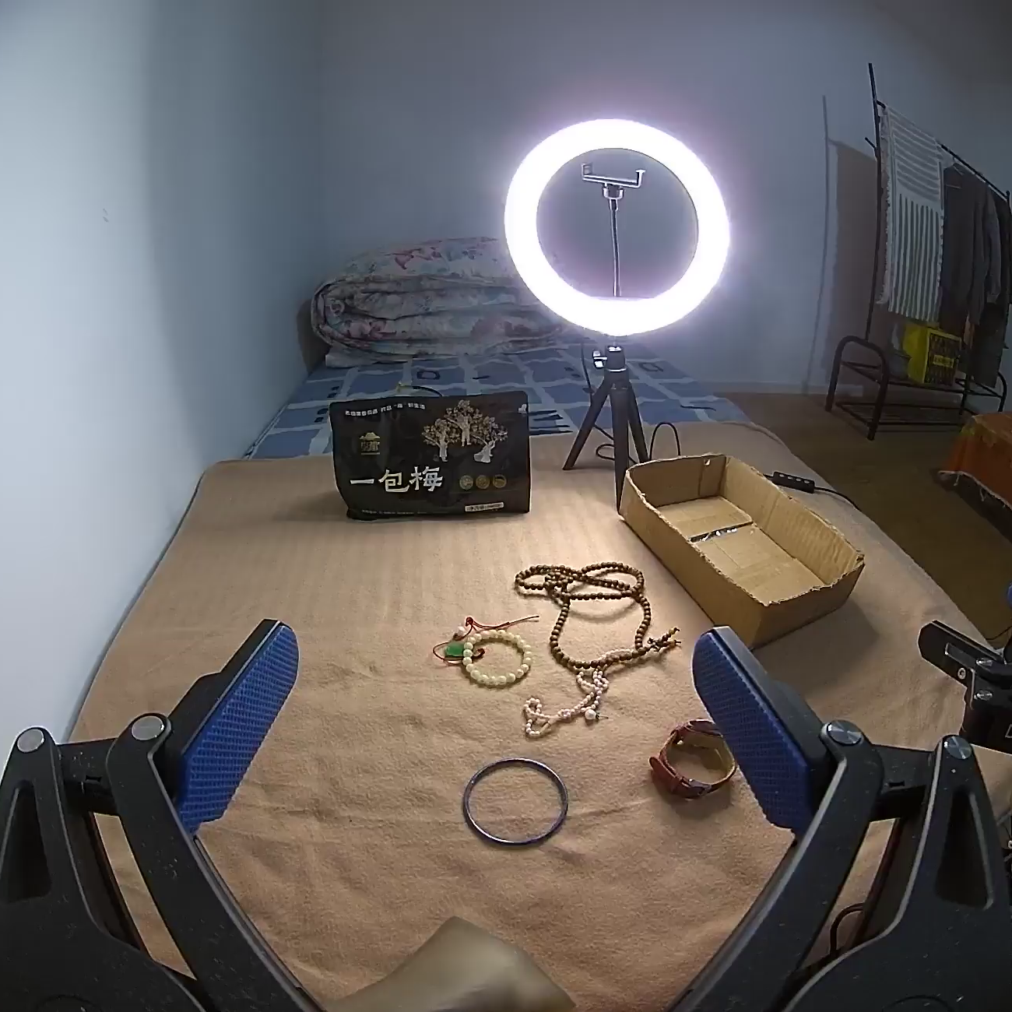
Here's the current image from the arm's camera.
**Give me the depth of the box at <754, 556>. Report lengths in cm. Digits only.**
48

**Which object, the tan blanket at <343, 845> or the black printed bag at <404, 455>, has more distance to the camera?**
black printed bag

**Please determine how far apart the tan blanket at <343, 845> and the box at <754, 556> are. Report lengths in cm. Digits only.**
49

**Confirm or deny: the black printed bag at <404, 455> is wider than 7 cm. Return a boolean.**
true

**Report the longest visible dimension of the black printed bag at <404, 455>. Report lengths in cm. Digits only.**
23

**Q: distance between the black printed bag at <404, 455> and the black tripod at <616, 384>? Report lengths in cm. Digits only.**
27

**Need depth of the black tripod at <616, 384> from the camera. Report lengths in cm. Digits only.**
57

